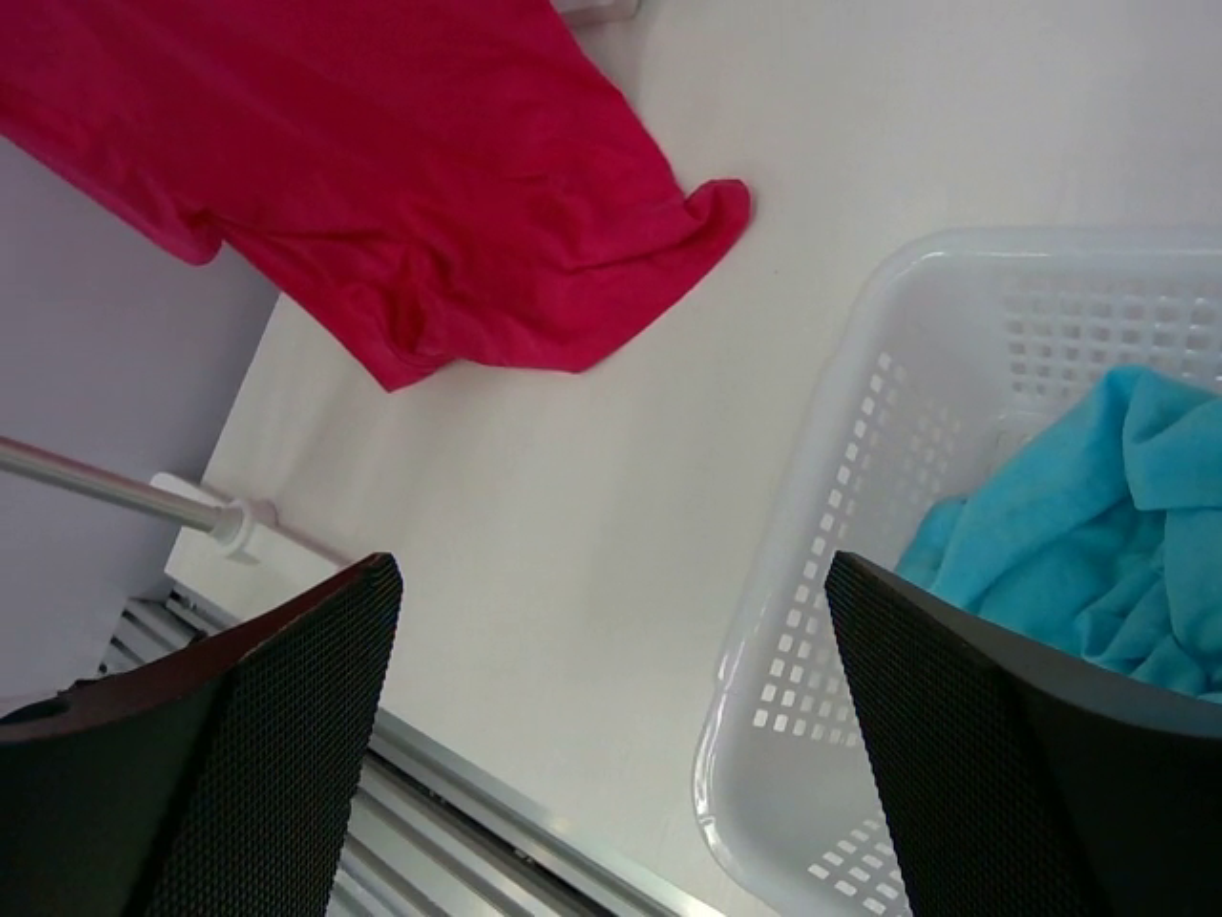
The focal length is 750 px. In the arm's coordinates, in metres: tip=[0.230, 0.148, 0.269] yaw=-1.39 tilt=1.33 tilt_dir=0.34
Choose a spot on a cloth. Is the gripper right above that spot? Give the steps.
Cloth: pixel (1070, 516)
Where the gripper would land: (919, 692)
Offset right in the image: about 0.078 m
Offset up in the image: about 0.057 m
Image right, in the arm's axes = (cos(yaw), sin(yaw)) = (cos(-1.39), sin(-1.39)) = (0.180, -0.984)
Image up, in the arm's axes = (-sin(yaw), cos(yaw)) = (0.984, 0.180)
Move = offset right * image right + offset up * image up = 0.078 * (0.180, -0.984) + 0.057 * (0.984, 0.180) = (0.070, -0.066) m
Target = tip + move = (0.230, 0.148) + (0.070, -0.066) = (0.300, 0.082) m
Distance to move = sqrt(0.070^2 + (-0.066)^2) = 0.096 m
Lined up (within 0.02 m)? 0.096 >= 0.02, so no
